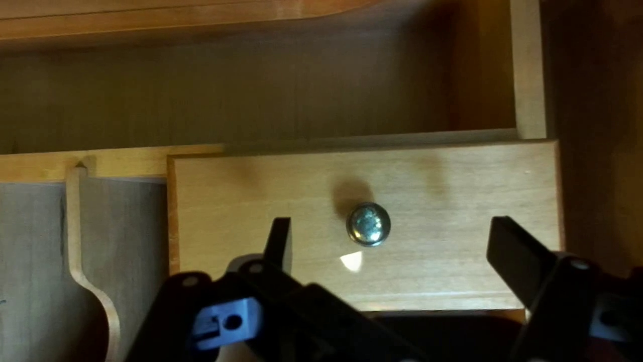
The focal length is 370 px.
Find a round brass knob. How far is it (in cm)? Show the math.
Location: (369, 224)
Endpoints: (353, 209), (384, 240)
Span in the image = √((384 − 353)² + (240 − 209)²) = 44 px
Real span ≈ 2.3 cm
Depth = focal length × real span ÷ span in the image = 370 × 2.3 ÷ 44 = 19.3 cm
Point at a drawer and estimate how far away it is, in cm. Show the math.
Location: (241, 201)
Endpoints: (178, 239), (557, 224)
Span in the image = √((557 − 178)² + (239 − 224)²) = 379 px
Real span ≈ 21.4 cm
Depth = focal length × real span ÷ span in the image = 370 × 21.4 ÷ 379 = 20.9 cm
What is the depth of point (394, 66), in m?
0.38
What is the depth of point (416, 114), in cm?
36.7
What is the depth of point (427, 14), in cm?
35.0
